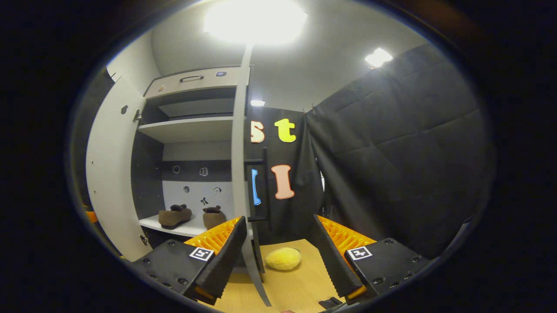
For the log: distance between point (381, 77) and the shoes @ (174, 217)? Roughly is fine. 1.28 m
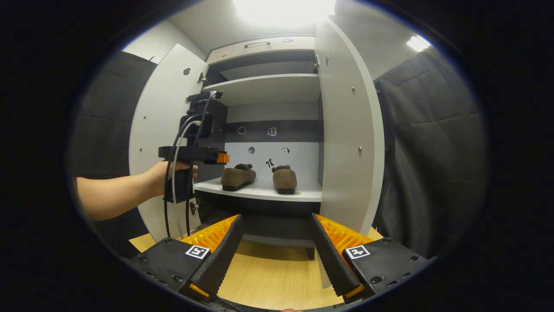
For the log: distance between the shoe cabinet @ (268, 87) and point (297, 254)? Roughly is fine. 0.77 m
